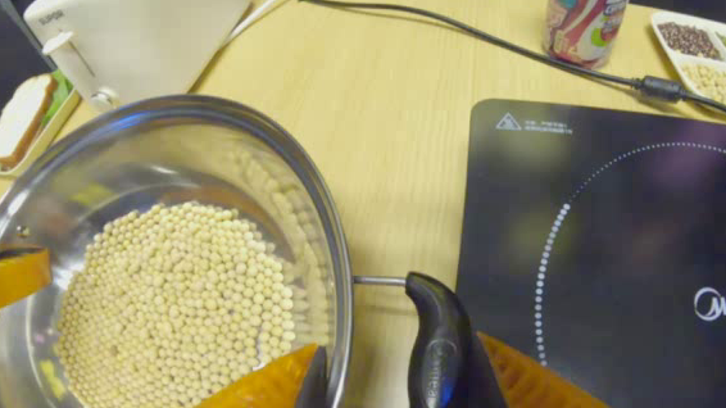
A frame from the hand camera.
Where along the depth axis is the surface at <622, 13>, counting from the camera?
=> By my estimate, the surface at <622, 13> is 247 mm from the camera.
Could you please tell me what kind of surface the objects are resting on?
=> They are resting on a light, wood-coloured tabletop.
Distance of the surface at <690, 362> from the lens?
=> The range from the camera to the surface at <690, 362> is 124 mm.
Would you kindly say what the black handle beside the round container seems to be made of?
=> The black handle seems to be made of plastic.
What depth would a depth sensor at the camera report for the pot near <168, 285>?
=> The estimated depth of the pot near <168, 285> from the camera is 226 mm.
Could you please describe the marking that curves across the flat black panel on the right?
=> A curved line of white dots
